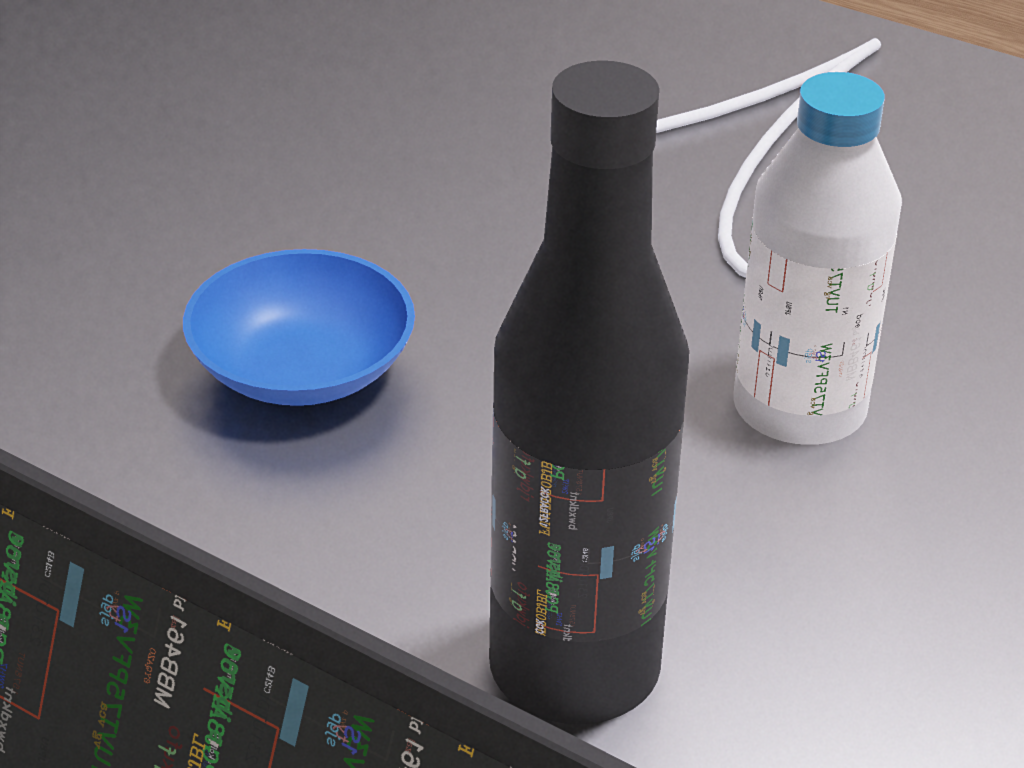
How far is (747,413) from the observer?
834 mm

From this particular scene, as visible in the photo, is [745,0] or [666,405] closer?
[666,405]

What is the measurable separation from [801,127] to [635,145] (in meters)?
0.188

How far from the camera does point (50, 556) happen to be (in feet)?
1.595

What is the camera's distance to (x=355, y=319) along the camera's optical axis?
87.2cm

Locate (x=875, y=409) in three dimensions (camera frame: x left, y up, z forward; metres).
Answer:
(-0.145, -0.010, 0.845)

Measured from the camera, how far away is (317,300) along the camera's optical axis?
878mm

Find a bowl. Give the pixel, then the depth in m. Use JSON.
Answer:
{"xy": [299, 325], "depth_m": 0.874}

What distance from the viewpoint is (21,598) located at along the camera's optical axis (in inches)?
19.41

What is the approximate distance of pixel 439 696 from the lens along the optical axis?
1.441 feet

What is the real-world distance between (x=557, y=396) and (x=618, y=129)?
0.088m

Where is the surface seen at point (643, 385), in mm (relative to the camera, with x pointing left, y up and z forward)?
(-39, 0, 628)

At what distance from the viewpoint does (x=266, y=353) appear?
859mm

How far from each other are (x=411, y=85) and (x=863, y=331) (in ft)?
1.045

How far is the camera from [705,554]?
779 mm

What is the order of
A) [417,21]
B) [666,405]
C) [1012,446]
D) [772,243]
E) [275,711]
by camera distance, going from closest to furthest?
[275,711]
[666,405]
[772,243]
[1012,446]
[417,21]

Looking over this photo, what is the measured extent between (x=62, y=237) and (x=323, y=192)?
0.386 feet

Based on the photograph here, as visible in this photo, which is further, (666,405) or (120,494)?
(120,494)
